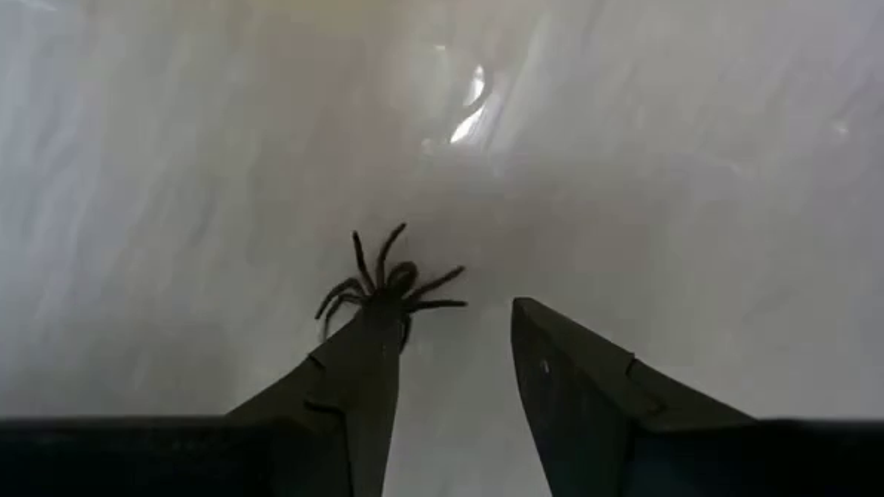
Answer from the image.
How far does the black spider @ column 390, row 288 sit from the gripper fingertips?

1.7 centimeters in a straight line.

